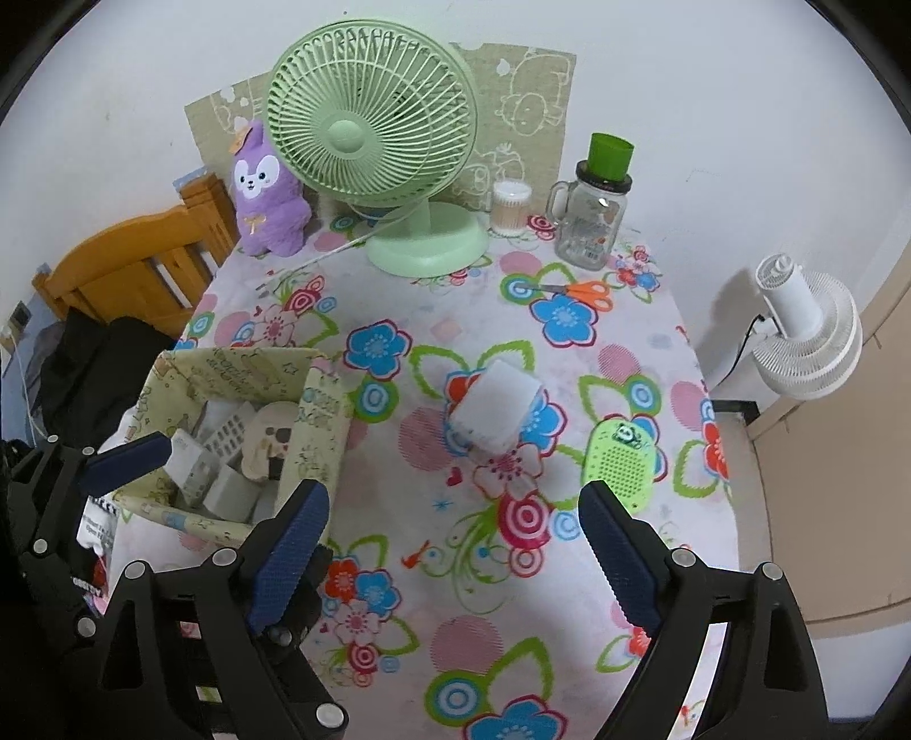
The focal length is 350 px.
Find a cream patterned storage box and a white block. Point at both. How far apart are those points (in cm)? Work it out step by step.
Cream patterned storage box: pixel (318, 433), depth ~ 24.9 cm
White block: pixel (495, 410), depth ~ 30.4 cm
Difference across the image ~ 13.9 cm
Depth difference = 30.4 - 24.9 = 5.5 cm
Straight-line distance = sqrt(difference across the image**2 + depth difference**2) = sqrt(13.9**2 + 5.5**2) = 14.9 cm
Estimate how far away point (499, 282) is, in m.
0.428
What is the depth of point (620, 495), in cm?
28.1
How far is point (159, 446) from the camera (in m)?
0.128
